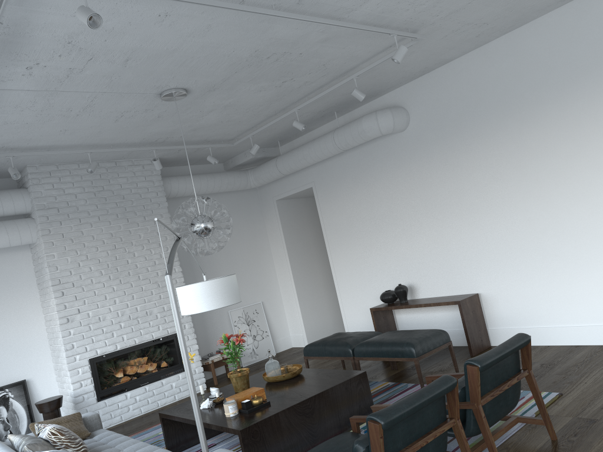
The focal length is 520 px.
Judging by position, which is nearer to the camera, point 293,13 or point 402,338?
point 293,13

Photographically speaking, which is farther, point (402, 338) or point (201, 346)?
point (201, 346)

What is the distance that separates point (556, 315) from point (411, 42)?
3101 mm

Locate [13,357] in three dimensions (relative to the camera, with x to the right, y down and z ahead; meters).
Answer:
(-3.41, 1.56, 6.18)

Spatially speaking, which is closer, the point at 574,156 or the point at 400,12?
the point at 400,12

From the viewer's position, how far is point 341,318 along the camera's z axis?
29.6 ft

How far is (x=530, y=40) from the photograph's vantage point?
516cm

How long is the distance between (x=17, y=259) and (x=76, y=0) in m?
4.37

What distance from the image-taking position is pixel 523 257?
5516mm

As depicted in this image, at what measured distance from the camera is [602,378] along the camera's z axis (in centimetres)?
416

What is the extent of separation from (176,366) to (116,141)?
2970 millimetres

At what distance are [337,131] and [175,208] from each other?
278cm

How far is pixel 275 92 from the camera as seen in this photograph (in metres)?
5.52

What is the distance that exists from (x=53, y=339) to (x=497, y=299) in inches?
206

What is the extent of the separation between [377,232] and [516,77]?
2.59 metres

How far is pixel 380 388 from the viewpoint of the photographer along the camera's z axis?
5.22 m

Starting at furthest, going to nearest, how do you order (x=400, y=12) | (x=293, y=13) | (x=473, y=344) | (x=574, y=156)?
(x=473, y=344) > (x=574, y=156) > (x=400, y=12) > (x=293, y=13)

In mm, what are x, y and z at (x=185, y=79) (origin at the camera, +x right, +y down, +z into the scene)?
(-1026, -1291, 4609)

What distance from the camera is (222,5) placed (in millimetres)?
3311

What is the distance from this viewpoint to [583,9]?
4766mm

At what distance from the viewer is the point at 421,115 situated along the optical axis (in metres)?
6.22

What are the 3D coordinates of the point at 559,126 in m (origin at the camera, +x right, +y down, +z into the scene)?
(2.50, -0.96, 5.06)

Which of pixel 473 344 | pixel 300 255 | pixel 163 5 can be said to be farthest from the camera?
pixel 300 255
